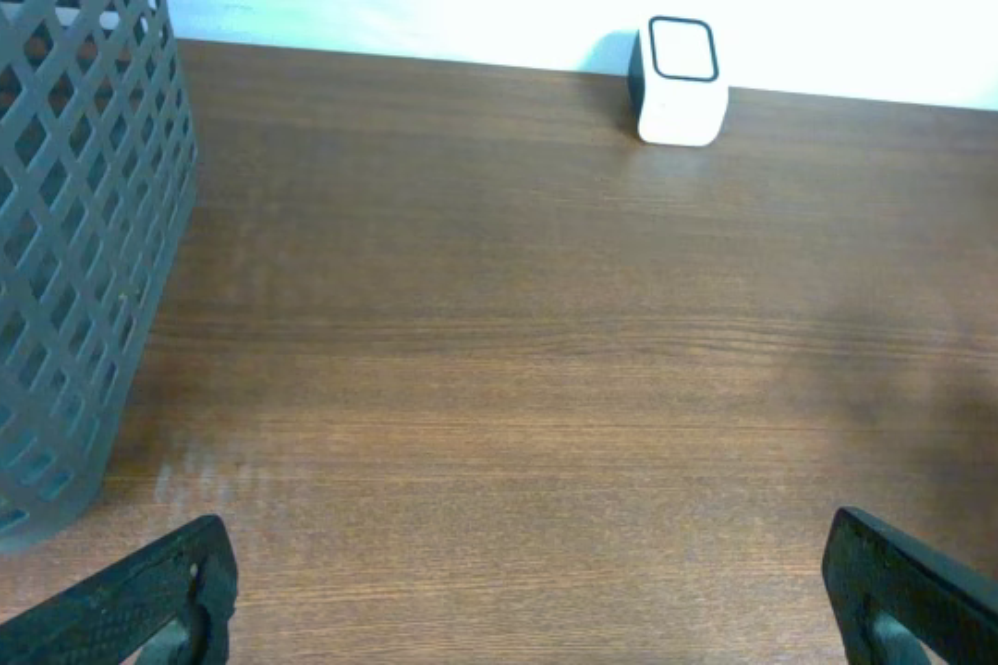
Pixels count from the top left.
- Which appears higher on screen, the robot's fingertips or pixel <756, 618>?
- The robot's fingertips.
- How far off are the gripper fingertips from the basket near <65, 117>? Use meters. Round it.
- 0.31m.
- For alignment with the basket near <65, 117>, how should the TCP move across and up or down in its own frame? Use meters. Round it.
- 0.22m left, 0.04m up.
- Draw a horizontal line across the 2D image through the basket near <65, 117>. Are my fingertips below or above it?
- Below.
